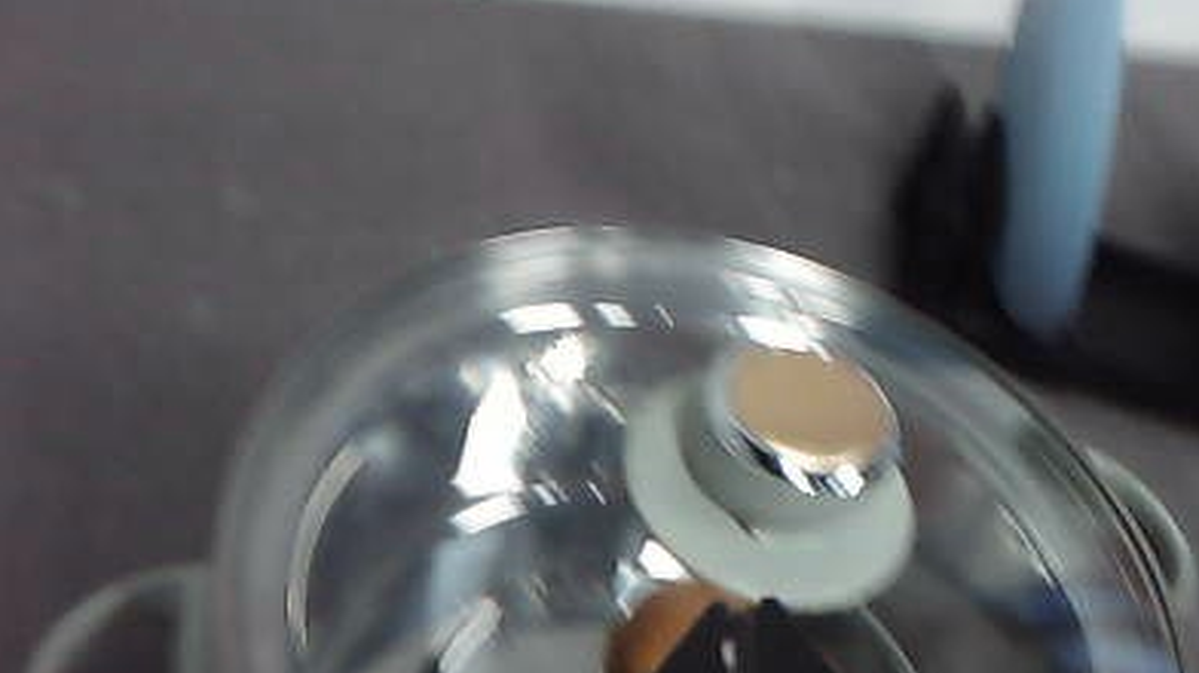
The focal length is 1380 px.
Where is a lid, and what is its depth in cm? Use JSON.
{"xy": [579, 423], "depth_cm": 42.2}
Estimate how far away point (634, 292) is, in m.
0.417
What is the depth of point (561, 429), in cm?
41.9
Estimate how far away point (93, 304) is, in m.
0.533
